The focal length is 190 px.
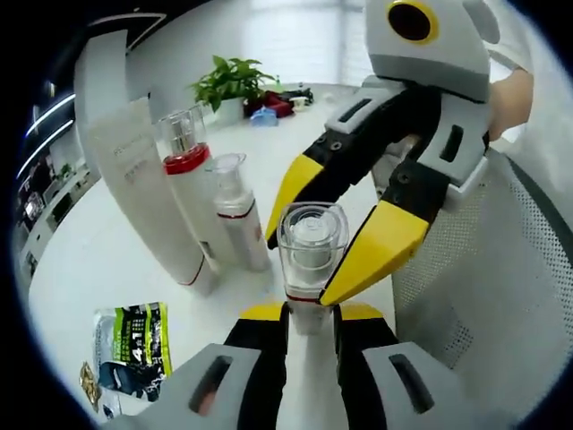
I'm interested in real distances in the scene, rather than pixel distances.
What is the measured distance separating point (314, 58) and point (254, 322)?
2320 millimetres

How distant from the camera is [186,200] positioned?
13.2cm

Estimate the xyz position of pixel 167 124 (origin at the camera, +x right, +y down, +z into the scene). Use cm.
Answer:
(-10.2, -7.1, 9.9)

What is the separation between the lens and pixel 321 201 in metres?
0.10

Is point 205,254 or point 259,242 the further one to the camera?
point 205,254

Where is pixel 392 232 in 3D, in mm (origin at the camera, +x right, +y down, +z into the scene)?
(30, 4, 61)

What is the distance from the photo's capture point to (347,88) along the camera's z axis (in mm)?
1647

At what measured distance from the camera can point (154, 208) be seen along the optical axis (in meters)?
0.10

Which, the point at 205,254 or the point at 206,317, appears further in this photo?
the point at 205,254

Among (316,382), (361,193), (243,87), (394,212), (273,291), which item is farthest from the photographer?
(243,87)

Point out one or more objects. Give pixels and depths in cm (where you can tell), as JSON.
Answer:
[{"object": "small clear-capped bottle", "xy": [235, 215]}, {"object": "grey mesh chair", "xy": [466, 269]}, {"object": "white tube", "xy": [148, 193], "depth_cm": 9.2}, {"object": "red-collared pump bottle", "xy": [188, 179], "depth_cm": 12.3}, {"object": "white table", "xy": [89, 260]}, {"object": "potted plant", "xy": [231, 82], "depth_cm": 60.3}]

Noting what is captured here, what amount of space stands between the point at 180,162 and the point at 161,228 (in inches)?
2.01

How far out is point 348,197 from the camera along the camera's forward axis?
300mm

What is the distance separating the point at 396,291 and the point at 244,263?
164 mm

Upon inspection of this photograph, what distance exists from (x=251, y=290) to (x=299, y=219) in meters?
0.13

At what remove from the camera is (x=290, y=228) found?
76 millimetres

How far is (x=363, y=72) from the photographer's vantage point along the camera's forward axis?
155.8cm

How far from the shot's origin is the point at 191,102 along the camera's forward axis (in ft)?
5.96
